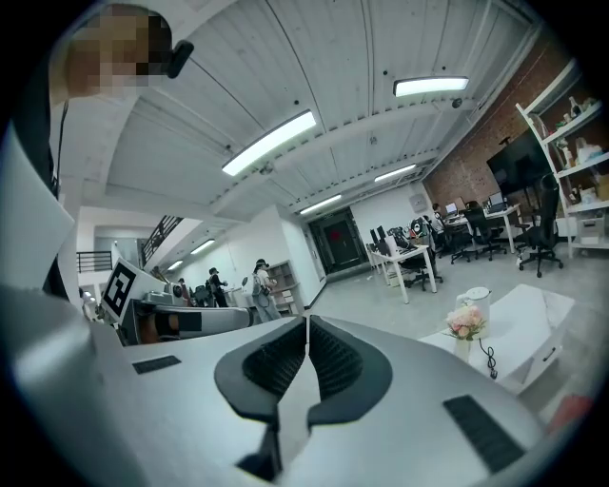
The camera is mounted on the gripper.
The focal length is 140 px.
(1) How far are pixel [373, 116] and pixel [363, 120] from each other?
A: 0.46 metres
B: 0.09 metres
C: 0.21 metres
D: 0.04 metres
Solution: C
(2) How far from the camera would you say pixel [373, 116] is?
A: 2.85 metres
B: 4.38 metres
C: 1.85 metres
D: 1.21 metres
Solution: C
(3) Find the depth of pixel [363, 120].
A: 1.92 metres
B: 1.15 metres
C: 3.21 metres
Solution: A
